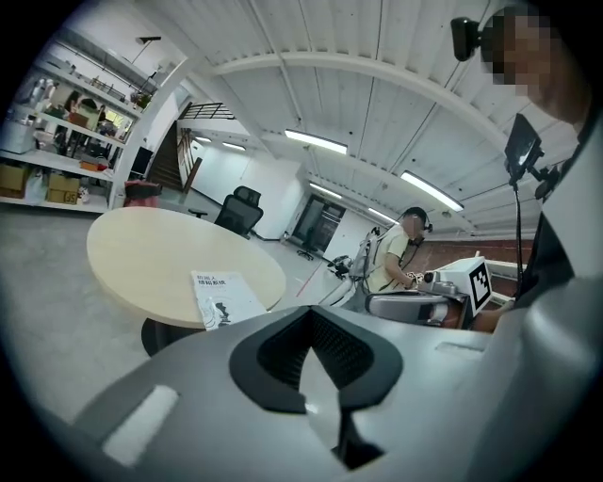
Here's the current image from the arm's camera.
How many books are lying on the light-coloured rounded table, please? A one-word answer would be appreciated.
One

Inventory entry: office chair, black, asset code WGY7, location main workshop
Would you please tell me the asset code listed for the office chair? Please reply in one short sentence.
The asset code listed for the office chair is WGY7.

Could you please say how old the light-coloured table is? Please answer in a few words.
Sorry, the photo can't tell.

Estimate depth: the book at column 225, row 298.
0.38 metres

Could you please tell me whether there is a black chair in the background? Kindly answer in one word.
Yes

